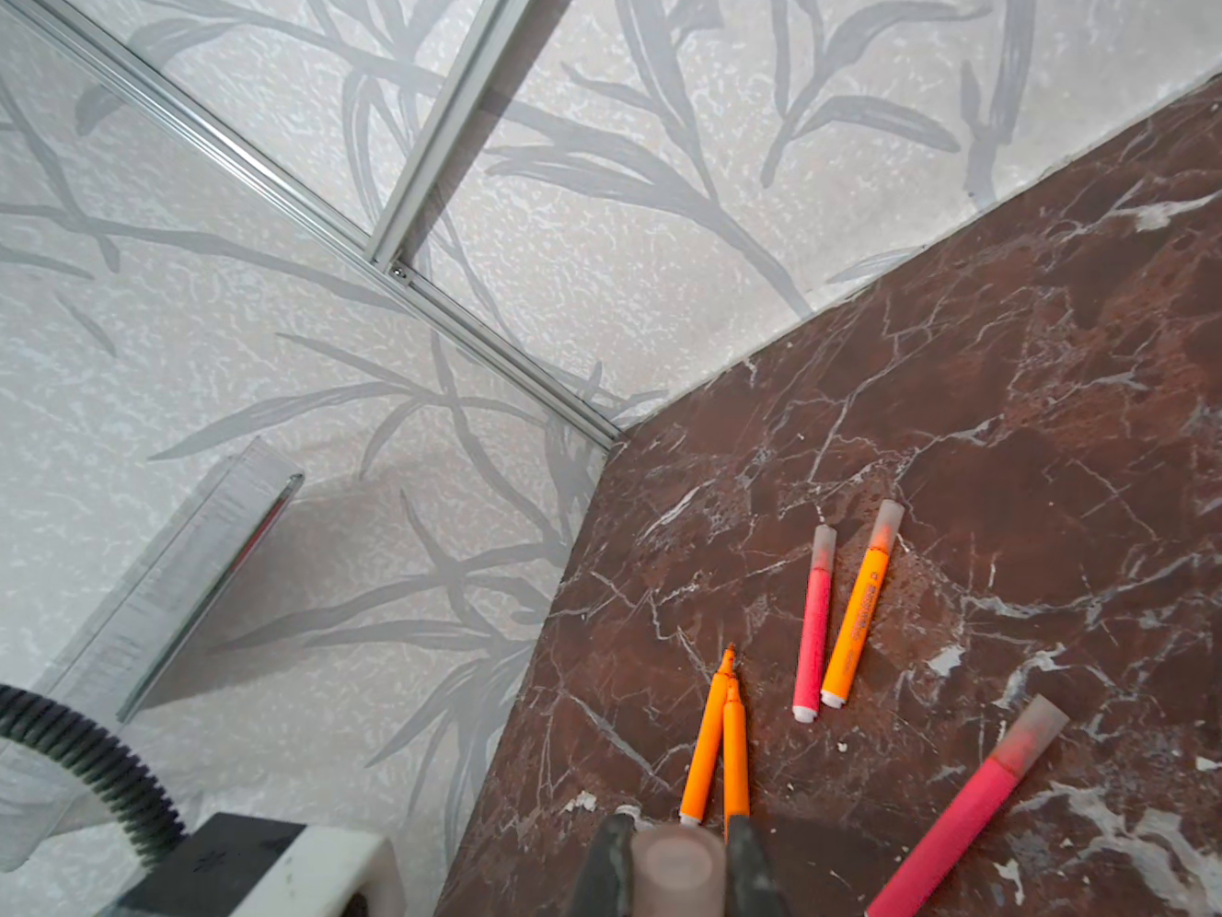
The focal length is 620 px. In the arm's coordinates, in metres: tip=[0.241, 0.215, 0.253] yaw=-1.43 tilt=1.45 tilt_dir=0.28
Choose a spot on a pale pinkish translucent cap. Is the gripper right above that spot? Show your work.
Pale pinkish translucent cap: at (889, 508)
Where the gripper would land: (661, 844)
Gap right in the picture ≈ -0.023 m (measured parallel to the ground, though from here the point appears right of the landing spot)
Gap up in the picture ≈ 0.280 m
Picture right, in the arm's axes = (cos(yaw), sin(yaw)) = (cos(-1.43), sin(-1.43)) = (0.140, -0.990)
Picture up, in the arm's axes = (-sin(yaw), cos(yaw)) = (0.990, 0.140)
Move = gap right × picture right + gap up × picture up = -0.023 × (0.140, -0.990) + 0.280 × (0.990, 0.140) = (0.274, 0.062) m
Goal = tip + move = (0.241, 0.215) + (0.274, 0.062) = (0.515, 0.277) m
Distance to move = √(0.274² + 0.062²) = 0.281 m
Lined up (within 0.02 m)? 0.281 ≥ 0.02, so no
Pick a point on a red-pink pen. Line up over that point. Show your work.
Red-pink pen: at (1043, 719)
Where the gripper would land: (661, 844)
Gap right in the picture ≈ 0.002 m
Gap up in the picture ≈ 0.119 m
Picture right, in the arm's axes = (cos(yaw), sin(yaw)) = (cos(-1.43), sin(-1.43)) = (0.140, -0.990)
Picture up, in the arm's axes = (-sin(yaw), cos(yaw)) = (0.990, 0.140)
Move = gap right × picture right + gap up × picture up = 0.002 × (0.140, -0.990) + 0.119 × (0.990, 0.140) = (0.118, 0.015) m
Goal = tip + move = (0.241, 0.215) + (0.118, 0.015) = (0.359, 0.230) m
Distance to move = √(0.118² + 0.015²) = 0.119 m
Lined up to begin with (within 0.02 m)? 0.119 ≥ 0.02, so no
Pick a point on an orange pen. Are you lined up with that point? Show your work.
Orange pen: at (847, 654)
Where the gripper would land: (661, 844)
Gap right in the picture ≈ -0.082 m (measured parallel to the ground, though from here the point appears right of the landing spot)
Gap up in the picture ≈ 0.203 m
Picture right, in the arm's axes = (cos(yaw), sin(yaw)) = (cos(-1.43), sin(-1.43)) = (0.140, -0.990)
Picture up, in the arm's axes = (-sin(yaw), cos(yaw)) = (0.990, 0.140)
Move = gap right × picture right + gap up × picture up = -0.082 × (0.140, -0.990) + 0.203 × (0.990, 0.140) = (0.189, 0.110) m
Goal = tip + move = (0.241, 0.215) + (0.189, 0.110) = (0.430, 0.325) m
Distance to move = √(0.189² + 0.110²) = 0.219 m
Lined up (within 0.02 m)? 0.219 ≥ 0.02, so no
